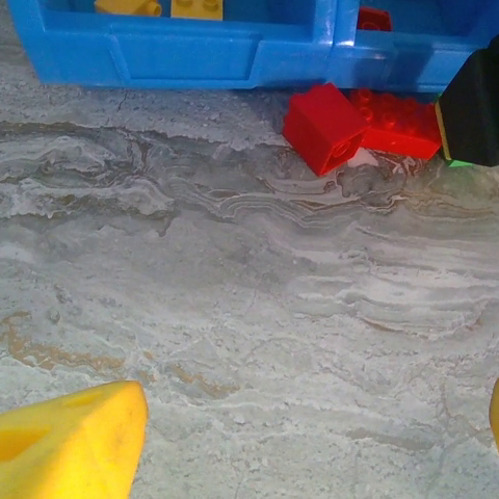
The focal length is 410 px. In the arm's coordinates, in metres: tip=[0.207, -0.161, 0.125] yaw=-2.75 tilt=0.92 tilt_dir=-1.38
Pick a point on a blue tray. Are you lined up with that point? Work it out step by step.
Blue tray: pixel (283, 44)
Spot straight below the gripper: (254, 424)
Gap right in the picture ≈ -0.004 m
Gap up in the picture ≈ 0.186 m
Picture right, in the arm's axes = (cos(yaw), sin(yaw)) = (cos(-2.75), sin(-2.75)) = (-0.924, -0.382)
Picture up, in the arm's axes = (-sin(yaw), cos(yaw)) = (0.382, -0.924)
Move = gap right * picture right + gap up * picture up = -0.004 * (-0.924, -0.382) + 0.186 * (0.382, -0.924) = (0.075, -0.170) m
Target = tip + move = (0.207, -0.161) + (0.075, -0.170) = (0.282, -0.331) m
Length of the move = sqrt(0.075^2 + (-0.170)^2) = 0.186 m
Lined up (within 0.02 m)? 0.186 >= 0.02, so no
